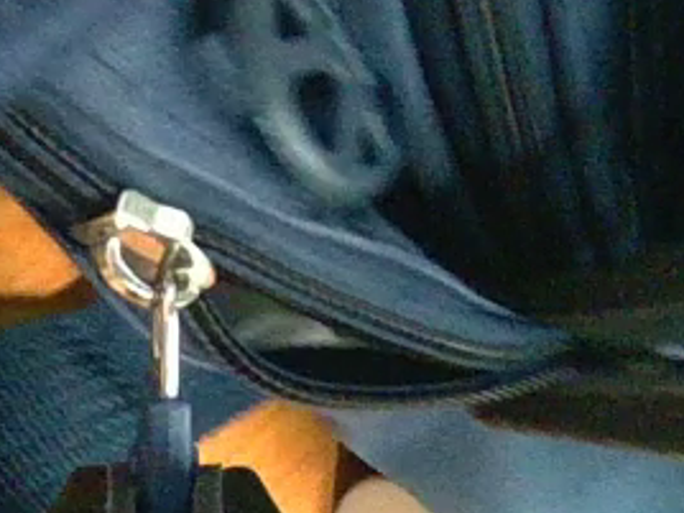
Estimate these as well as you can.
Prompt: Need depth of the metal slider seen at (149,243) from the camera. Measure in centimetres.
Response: 8.7 cm

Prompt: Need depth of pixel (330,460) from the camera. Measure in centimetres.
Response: 19.0 cm

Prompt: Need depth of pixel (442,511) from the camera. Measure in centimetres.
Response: 17.0 cm

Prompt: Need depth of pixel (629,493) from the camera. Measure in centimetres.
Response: 15.6 cm

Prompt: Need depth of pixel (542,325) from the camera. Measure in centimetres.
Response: 12.3 cm

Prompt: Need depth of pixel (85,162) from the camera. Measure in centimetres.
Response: 8.1 cm

